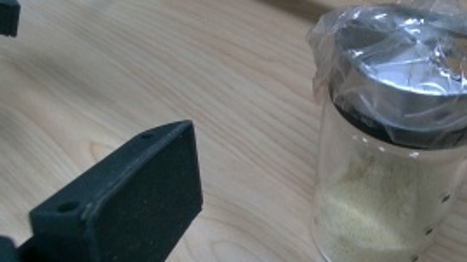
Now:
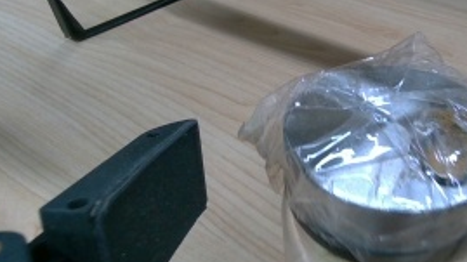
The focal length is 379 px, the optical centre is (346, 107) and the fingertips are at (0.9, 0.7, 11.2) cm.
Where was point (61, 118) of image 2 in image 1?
[105, 58]
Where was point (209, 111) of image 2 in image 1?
[237, 63]
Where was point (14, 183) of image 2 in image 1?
[68, 107]
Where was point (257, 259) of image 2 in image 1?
[282, 183]
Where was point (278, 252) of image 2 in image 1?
[299, 179]
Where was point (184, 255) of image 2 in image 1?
[219, 175]
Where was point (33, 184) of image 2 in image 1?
[85, 109]
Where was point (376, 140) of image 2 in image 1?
[407, 52]
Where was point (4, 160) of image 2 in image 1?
[57, 88]
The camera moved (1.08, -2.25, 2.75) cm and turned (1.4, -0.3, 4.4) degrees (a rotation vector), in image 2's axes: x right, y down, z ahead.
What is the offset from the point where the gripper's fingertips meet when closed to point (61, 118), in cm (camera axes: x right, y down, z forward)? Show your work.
In image 1: (105, 58)
Lens distortion: small
Corrected for the turn = (105, 58) rotated by (-1.4, 0.3, -4.4) degrees = (106, 86)
Parallax in x = 106 - 61 = 45 px
Pixels from centre = 106 - 346 = -240 px
Depth = (focal length × move right - pixels from centre × move ahead) / parallax = (379 × 1.08 - (-240) × 2.75) / 45 = (409.32 - (-660)) / 45 = 1069.32 / 45 = 23.8 cm
Right of the camera ≈ -18.1 cm
Down from the camera ≈ 0.7 cm
Offset = (right, down, depth) - fingertips = (-18.1, 0.7, 23.8) - (0.9, 0.7, 11.2) = (-19.0, 0.0, 12.6) cm
Would the fingertips close on that exact spot? no
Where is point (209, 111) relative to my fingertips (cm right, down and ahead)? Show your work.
In image 1: (237, 63)
Lens distortion: small
Corrected for the turn = (237, 63) rotated by (-1.4, 0.3, -4.4) degrees = (237, 81)
Parallax in y = 81 - 111 = -30 px
Pixels from centre = 81 - 107 = -26 px
Depth = (focal length × move down - pixels from centre × move ahead) / parallax = (379 × (-2.25) - (-26) × 2.75) / (-30) = (-852.75 - (-71.5)) / (-30) = -781.25 / (-30) = 26.0 cm
Right of the camera = (x - centre x) × depth / focal length = (209 - 346) × 26.0 / 379 = -9.4 cm
Down from the camera = (y - centre y) × depth / focal length = (111 - 107) × 26.0 / 379 = 0.3 cm
Offset = (right, down, depth) - fingertips = (-9.4, 0.3, 26.0) - (0.9, 0.7, 11.2) = (-10.3, -0.4, 14.8) cm
Would the fingertips close on that exact spot? no
